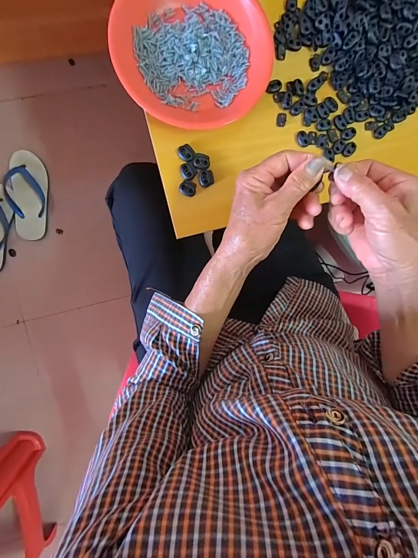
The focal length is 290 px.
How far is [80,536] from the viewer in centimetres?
19.1

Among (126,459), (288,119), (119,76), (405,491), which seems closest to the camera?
(405,491)

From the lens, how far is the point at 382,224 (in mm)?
263

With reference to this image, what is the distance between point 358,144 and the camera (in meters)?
0.41

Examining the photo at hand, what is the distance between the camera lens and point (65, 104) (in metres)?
0.75

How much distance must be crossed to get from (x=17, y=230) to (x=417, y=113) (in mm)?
903

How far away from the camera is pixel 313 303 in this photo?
1.483ft

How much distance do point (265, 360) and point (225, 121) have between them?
1.003 feet

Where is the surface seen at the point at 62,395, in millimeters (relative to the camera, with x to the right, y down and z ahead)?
(-416, 332, 832)

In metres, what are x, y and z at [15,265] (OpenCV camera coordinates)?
(-0.531, -0.038, 0.802)

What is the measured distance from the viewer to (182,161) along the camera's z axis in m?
0.38

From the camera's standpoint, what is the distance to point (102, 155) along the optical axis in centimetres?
80.9

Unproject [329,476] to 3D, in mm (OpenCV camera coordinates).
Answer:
(69, 114, 169)

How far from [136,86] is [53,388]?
80.4 cm

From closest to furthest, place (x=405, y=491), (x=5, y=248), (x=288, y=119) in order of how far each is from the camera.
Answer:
(x=405, y=491) → (x=288, y=119) → (x=5, y=248)

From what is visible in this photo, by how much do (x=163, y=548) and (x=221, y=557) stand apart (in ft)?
0.11

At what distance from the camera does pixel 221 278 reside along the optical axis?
0.32 meters

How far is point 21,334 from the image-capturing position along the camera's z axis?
2.676ft

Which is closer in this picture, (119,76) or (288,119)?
(119,76)

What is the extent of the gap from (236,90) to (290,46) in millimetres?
100

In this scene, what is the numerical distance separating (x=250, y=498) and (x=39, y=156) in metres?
0.91

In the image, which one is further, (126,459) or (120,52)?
(120,52)

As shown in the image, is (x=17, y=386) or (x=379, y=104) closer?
(x=379, y=104)
